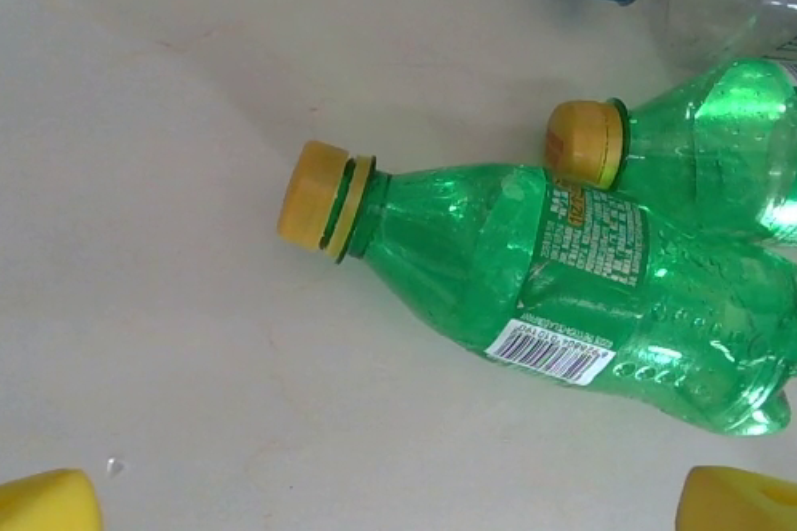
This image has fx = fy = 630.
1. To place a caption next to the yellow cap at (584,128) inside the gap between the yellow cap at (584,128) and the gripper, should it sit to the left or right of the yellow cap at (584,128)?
left
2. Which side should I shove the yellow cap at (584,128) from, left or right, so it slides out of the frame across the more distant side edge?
right
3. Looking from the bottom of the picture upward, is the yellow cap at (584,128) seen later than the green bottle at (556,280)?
yes
